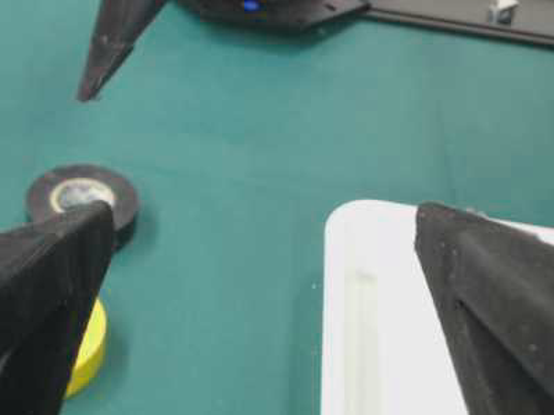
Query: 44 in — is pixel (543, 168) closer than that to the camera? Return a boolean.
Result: True
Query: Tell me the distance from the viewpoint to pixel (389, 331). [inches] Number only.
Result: 20.2
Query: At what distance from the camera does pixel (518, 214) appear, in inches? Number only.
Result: 24.3
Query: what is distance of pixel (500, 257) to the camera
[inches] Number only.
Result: 4.5
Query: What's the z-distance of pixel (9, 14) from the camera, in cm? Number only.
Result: 71.0
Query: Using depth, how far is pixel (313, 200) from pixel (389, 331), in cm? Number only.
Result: 11.7
